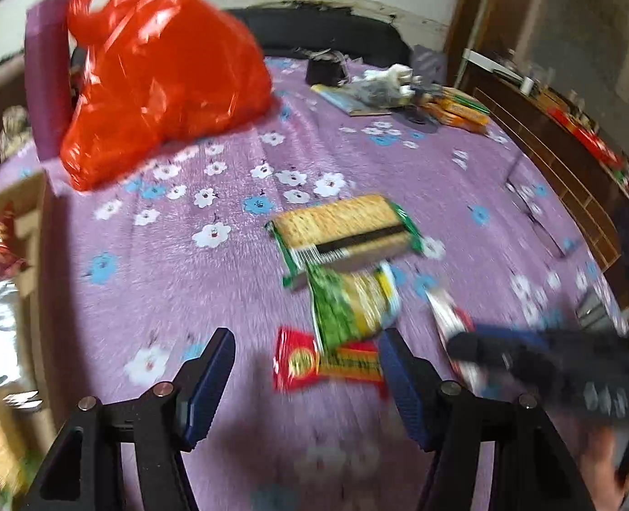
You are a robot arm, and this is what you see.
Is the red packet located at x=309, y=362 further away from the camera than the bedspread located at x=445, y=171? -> no
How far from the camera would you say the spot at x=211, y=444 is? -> The picture puts the spot at x=211, y=444 at a depth of 10.9 cm.
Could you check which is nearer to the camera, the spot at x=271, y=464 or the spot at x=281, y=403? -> Between the spot at x=271, y=464 and the spot at x=281, y=403, the one that comes first in depth is the spot at x=271, y=464.
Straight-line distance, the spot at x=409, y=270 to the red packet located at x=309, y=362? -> A string stretched from the spot at x=409, y=270 to the red packet located at x=309, y=362 would measure 10.5 cm.
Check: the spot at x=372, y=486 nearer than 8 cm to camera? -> no
